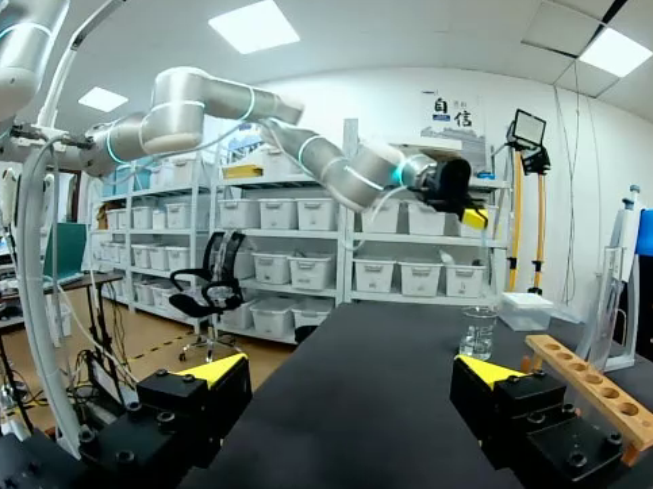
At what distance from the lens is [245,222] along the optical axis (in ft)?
7.19

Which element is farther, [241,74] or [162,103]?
[241,74]

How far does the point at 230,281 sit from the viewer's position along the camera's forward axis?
6.129 feet

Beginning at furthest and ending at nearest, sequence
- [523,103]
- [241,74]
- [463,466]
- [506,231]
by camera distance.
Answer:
[241,74]
[523,103]
[506,231]
[463,466]

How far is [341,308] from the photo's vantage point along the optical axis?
0.76 m

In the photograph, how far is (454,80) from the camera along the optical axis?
2202mm

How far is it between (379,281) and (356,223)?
17.80 inches

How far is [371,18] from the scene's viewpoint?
1.69 metres

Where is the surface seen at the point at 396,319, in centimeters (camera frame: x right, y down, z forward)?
(16.9, 18.2, 66.0)

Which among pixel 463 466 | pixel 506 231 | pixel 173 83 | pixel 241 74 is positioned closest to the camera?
pixel 463 466

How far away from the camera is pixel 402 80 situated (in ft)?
7.71

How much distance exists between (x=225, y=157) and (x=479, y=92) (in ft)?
8.63

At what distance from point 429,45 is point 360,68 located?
30.28 inches

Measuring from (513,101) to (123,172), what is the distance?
4316 mm

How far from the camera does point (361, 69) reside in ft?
8.07

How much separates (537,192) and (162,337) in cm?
361.2

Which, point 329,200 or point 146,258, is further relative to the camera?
point 146,258

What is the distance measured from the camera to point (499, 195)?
6.464 feet

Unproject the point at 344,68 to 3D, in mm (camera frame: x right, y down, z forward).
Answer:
(138, -1802, 2508)

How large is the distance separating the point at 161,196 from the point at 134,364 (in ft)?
6.62

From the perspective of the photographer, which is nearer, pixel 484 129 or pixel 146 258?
pixel 484 129

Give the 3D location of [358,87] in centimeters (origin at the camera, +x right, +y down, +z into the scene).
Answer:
(28.3, -154.0, 246.9)

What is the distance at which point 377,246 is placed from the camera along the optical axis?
91.15 inches
